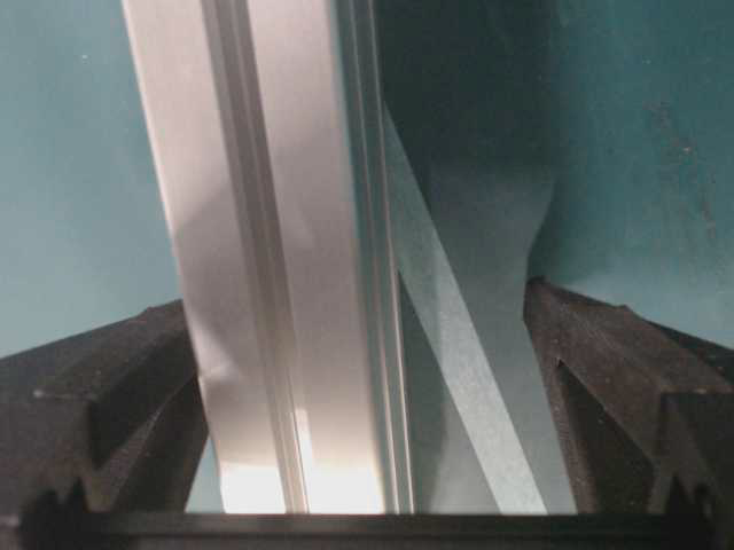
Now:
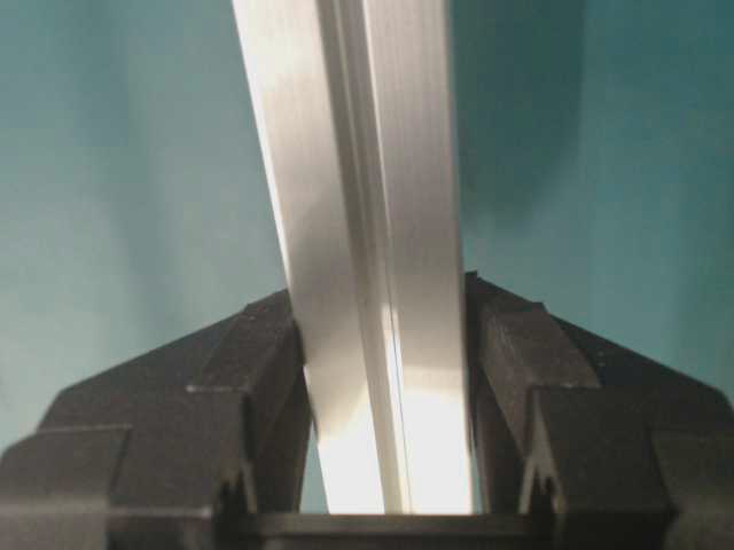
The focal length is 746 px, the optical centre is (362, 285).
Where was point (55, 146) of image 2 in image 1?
[60, 304]
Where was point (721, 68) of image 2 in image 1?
out of view
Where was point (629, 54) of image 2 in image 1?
out of view
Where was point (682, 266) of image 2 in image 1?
out of view
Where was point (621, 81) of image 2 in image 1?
out of view
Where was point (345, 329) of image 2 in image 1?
moved
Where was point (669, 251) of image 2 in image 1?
out of view
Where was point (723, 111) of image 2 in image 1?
out of view
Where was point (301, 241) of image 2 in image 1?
moved
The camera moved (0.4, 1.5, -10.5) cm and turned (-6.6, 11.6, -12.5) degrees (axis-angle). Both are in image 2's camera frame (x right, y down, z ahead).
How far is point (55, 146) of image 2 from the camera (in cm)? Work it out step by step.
Match in image 1: (60, 304)
Lens distortion: small
Without the rotation = (60, 304) rotated by (6.6, -11.6, 12.5) degrees = (-124, 124)
Shift in x = -124 − 55 = -179 px
Pixels from centre = -124 − 362 = -486 px
Depth = (focal length × move right − pixels from centre × move ahead) / shift = (746 × 0.4 − (-486) × (-10.5)) / (-179) = (298.4 − 5103) / (-179) = -4804.6 / (-179) = 26.8 cm
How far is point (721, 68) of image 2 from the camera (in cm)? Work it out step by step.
Match in image 1: out of view, so can't triangulate
Depth by eye ≈ 24.2 cm
